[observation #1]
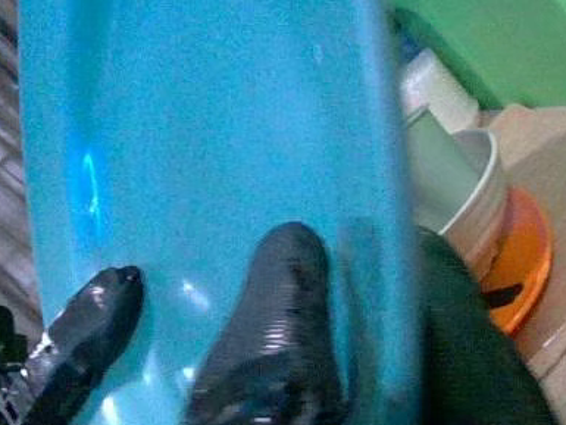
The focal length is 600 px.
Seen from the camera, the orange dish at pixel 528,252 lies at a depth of 0.369m.
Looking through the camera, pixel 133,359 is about 0.227m away.
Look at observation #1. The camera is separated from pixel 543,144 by 0.479m.
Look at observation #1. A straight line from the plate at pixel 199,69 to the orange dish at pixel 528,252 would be 0.289m long.
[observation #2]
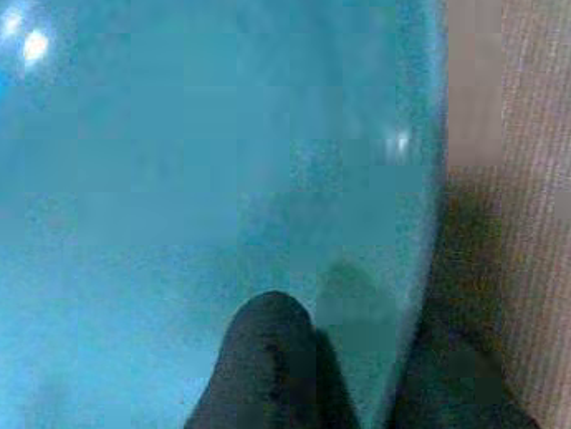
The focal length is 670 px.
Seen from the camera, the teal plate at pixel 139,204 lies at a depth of 0.151m.
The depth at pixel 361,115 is 0.104m.
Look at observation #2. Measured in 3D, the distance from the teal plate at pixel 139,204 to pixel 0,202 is 0.080m.
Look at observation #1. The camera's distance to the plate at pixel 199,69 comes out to 0.146m.
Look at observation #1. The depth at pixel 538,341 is 0.326m.
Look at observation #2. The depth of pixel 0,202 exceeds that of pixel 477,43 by 0.080m.
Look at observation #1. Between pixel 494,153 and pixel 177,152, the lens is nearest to pixel 177,152.
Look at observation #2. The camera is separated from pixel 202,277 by 0.128m.
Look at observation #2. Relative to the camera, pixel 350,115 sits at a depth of 0.108m.
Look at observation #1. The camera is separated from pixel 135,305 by 0.219m.
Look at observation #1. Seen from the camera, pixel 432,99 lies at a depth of 0.589m.
